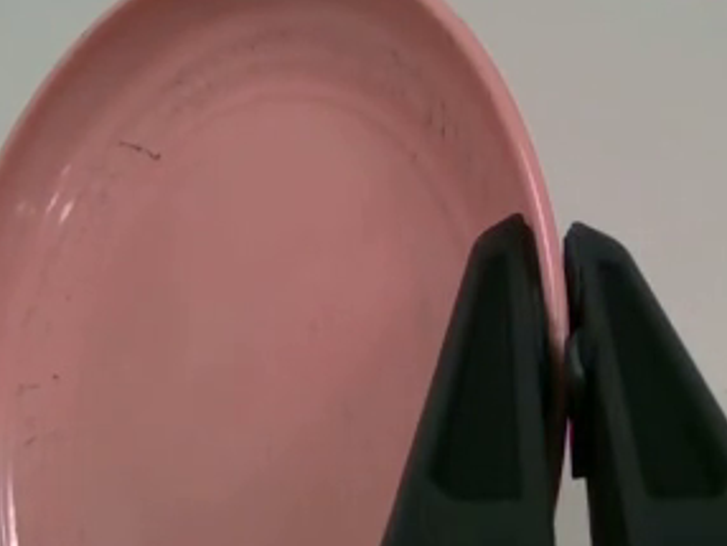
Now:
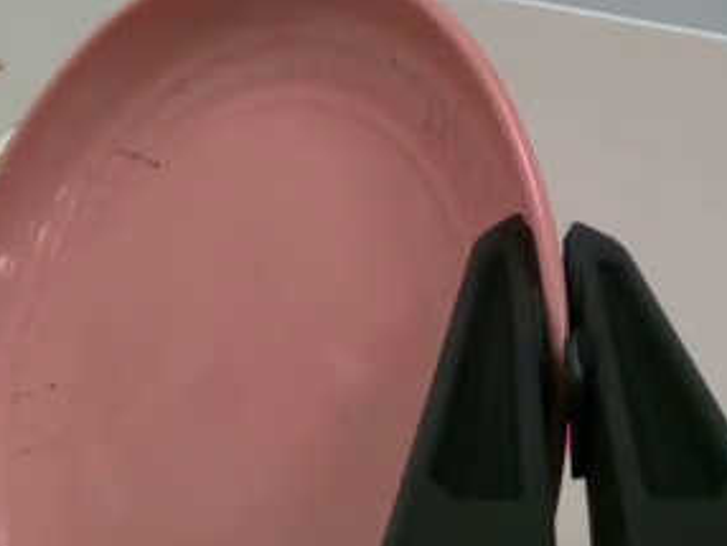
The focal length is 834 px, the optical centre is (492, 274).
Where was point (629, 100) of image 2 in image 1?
[534, 82]
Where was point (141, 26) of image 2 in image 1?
moved
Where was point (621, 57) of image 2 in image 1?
[523, 20]
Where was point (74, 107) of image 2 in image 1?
moved
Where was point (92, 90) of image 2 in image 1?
moved
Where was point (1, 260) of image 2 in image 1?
moved
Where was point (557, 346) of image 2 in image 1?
on the gripper
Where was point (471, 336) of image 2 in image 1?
on the gripper
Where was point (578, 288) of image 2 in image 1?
on the gripper
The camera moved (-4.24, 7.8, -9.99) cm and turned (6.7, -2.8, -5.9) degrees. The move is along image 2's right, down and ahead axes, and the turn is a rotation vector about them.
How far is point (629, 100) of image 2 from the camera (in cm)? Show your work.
Match in image 1: (534, 82)
Lens distortion: small
With the camera's turn undone = (534, 82) rotated by (-6.7, 2.8, 5.9) degrees = (588, 189)
Shift in y = 189 − 100 = 89 px
Pixels from centre = 189 − 274 = -85 px
Depth = (focal length × move down − pixels from centre × move ahead) / shift = (834 × 7.8 − (-85) × (-9.99)) / 89 = (6505.2 − 849.15) / 89 = 5656.05 / 89 = 63.6 cm
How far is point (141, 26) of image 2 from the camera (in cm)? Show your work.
Match in image 1: it moved, so can't triangulate
Depth by eye ≈ 16.6 cm
